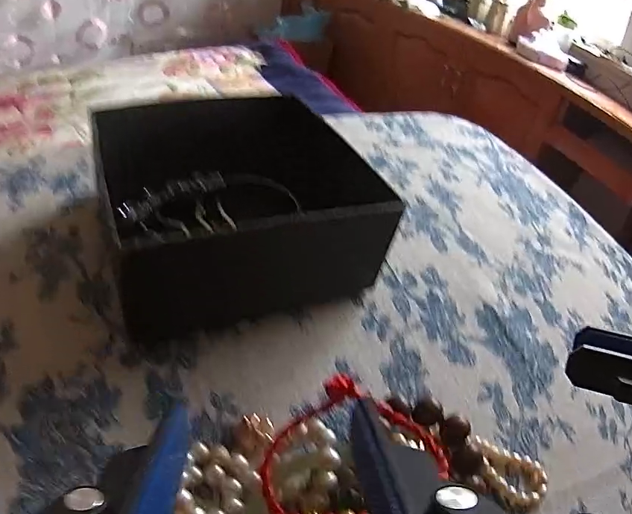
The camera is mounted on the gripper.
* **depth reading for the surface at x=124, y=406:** 16.3cm
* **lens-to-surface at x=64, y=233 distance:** 22.7cm
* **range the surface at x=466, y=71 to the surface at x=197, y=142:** 137.2cm
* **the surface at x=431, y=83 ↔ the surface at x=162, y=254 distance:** 156.5cm
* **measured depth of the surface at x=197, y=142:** 26.3cm
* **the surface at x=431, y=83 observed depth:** 151.6cm
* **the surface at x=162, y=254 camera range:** 15.7cm
